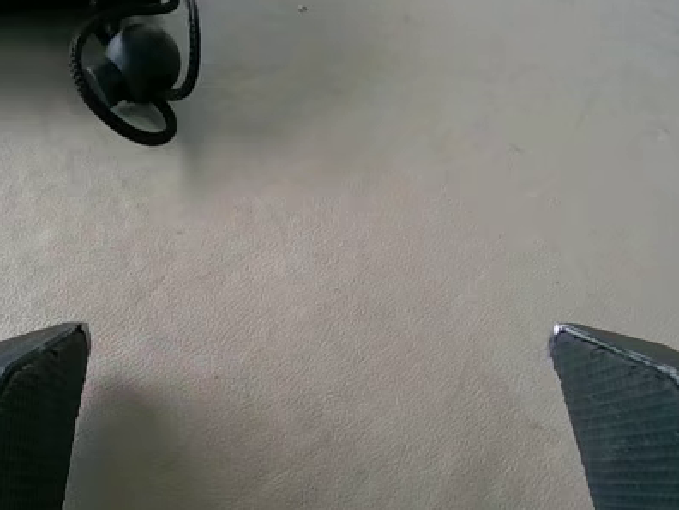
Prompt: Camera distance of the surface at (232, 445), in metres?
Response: 0.104 m

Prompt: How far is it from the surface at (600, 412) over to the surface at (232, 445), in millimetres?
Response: 53 mm

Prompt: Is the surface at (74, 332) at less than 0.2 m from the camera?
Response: Yes

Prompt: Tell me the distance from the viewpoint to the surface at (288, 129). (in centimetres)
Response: 14.7 cm

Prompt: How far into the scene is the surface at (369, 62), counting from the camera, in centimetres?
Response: 16.7 cm

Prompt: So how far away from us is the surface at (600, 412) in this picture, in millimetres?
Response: 93 mm

